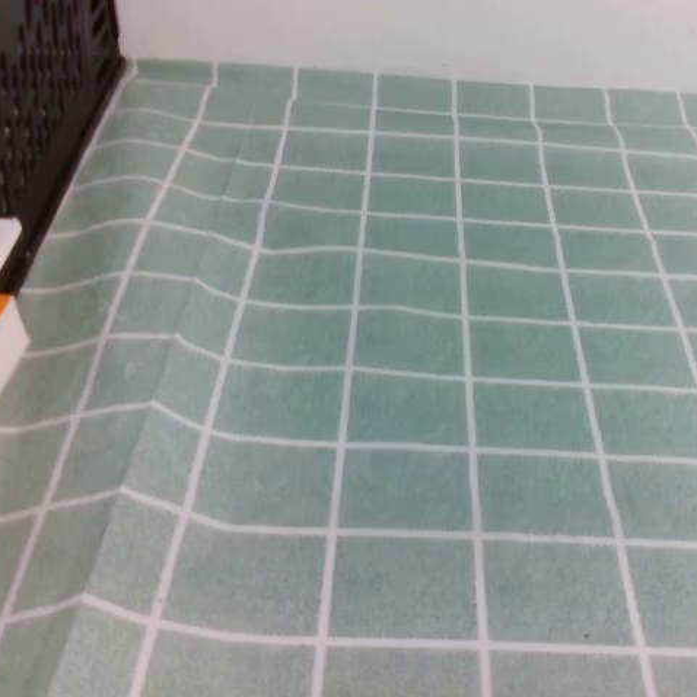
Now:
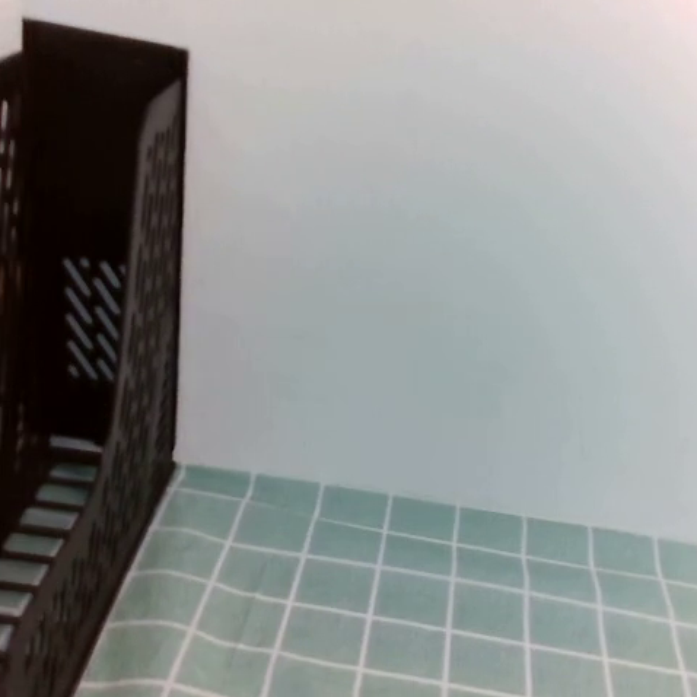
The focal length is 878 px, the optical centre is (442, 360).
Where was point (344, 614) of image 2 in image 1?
[339, 173]
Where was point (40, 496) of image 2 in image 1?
out of view
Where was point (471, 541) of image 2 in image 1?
[474, 111]
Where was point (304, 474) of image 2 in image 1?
[273, 60]
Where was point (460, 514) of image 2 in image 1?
[456, 88]
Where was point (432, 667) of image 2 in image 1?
[444, 208]
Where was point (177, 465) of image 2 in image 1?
[126, 61]
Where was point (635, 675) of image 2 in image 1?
[669, 203]
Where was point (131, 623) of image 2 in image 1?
[97, 187]
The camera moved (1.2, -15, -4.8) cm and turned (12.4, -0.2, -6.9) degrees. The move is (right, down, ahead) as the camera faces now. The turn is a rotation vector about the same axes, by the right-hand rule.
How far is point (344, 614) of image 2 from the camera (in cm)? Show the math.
Match in image 1: (339, 173)
Lens distortion: small
Without the rotation = (339, 173) rotated by (-12.4, 0.2, 6.9) degrees = (356, 355)
Parallax in y = 355 - 614 = -259 px
Pixels from centre = 355 - 360 = -5 px
Depth = (focal length * move down - pixels from centre * move ahead) / parallax = (878 * (-15) - (-5) * (-4.8)) / (-259) = (-13170 - 24) / (-259) = -13194 / (-259) = 50.9 cm
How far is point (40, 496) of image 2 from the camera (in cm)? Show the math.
Match in image 1: out of view, so can't triangulate
Estimated depth ~ 55.1 cm
